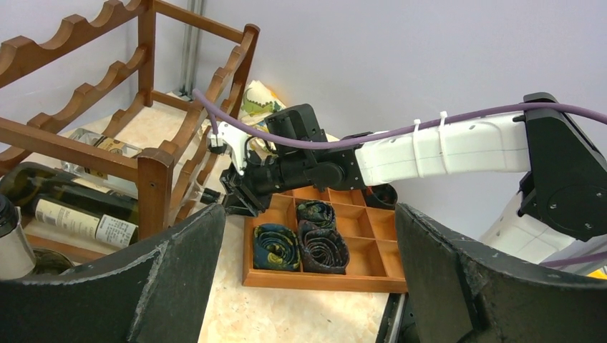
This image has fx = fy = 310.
* **the rack seen at <32, 137> lateral side:** Left
* **the patterned cloth seen at <275, 239> lateral side:** Left
* **fingertip plane to the rack seen at <32, 137>:** 127mm
* **the wine bottle seen at <72, 204> lateral offset:** Left by 333mm
